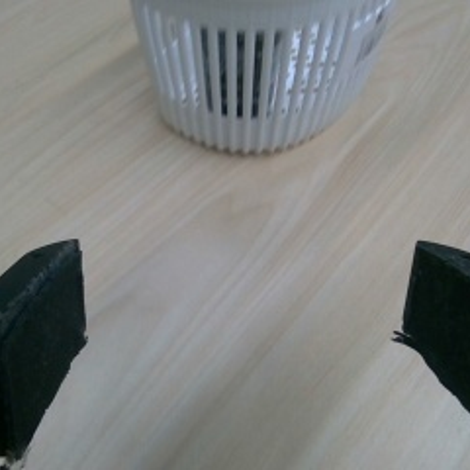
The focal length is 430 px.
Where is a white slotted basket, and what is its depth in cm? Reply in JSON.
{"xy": [261, 63], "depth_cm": 19.1}
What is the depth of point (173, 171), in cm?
24.8
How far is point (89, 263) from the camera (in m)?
0.22
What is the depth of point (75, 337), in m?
0.09
